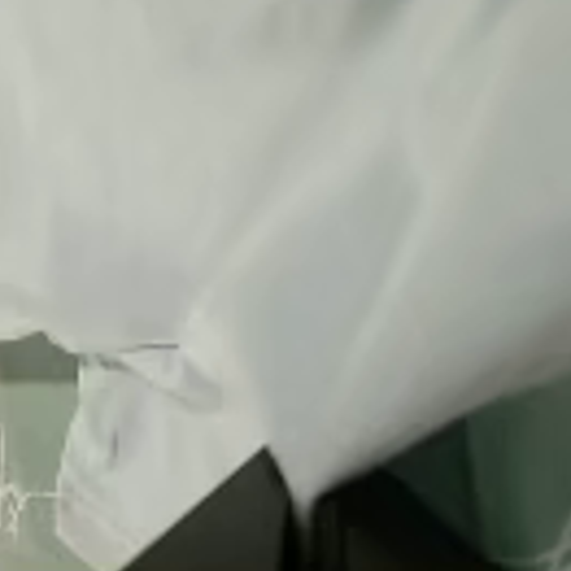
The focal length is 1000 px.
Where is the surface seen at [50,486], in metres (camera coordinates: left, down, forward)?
(0.085, 0.073, 0.365)

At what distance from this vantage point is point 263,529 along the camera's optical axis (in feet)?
0.48

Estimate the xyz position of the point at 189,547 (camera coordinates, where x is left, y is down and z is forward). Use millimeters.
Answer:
(13, 37, 140)

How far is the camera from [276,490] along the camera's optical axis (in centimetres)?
16.3

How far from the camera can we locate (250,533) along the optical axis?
5.69 inches

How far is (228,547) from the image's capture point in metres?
0.14

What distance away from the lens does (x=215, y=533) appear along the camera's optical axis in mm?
144

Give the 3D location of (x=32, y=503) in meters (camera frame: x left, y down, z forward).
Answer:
(0.094, 0.081, 0.376)

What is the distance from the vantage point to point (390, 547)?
14.1 centimetres

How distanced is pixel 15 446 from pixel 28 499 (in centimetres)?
2.0

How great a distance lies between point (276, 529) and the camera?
0.484 feet

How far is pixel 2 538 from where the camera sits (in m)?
0.40

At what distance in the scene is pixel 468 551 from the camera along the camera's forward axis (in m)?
0.14
